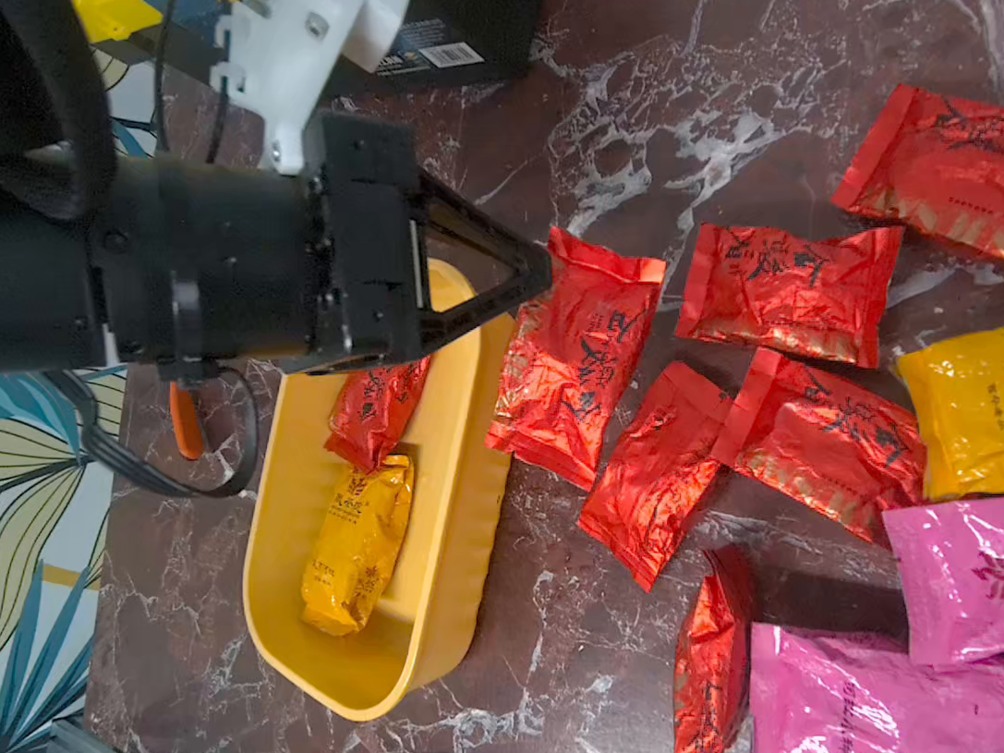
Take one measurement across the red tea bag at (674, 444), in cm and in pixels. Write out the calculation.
Actual size ≈ 9.8 cm
Opposite edges: (615, 555), (709, 380)
Apparent size = √((709 − 615)² + (555 − 380)²) = 199 px
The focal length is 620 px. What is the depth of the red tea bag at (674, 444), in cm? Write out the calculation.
Depth = focal length × actual size / apparent size = 620 × 9.8 / 199 = 30.5 cm
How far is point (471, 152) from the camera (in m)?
0.433
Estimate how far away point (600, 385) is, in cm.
26.4
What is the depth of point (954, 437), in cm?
23.3
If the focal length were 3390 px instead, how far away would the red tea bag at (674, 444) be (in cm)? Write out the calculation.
Depth = focal length × actual size / apparent size = 3390 × 9.8 / 199 = 166.9 cm
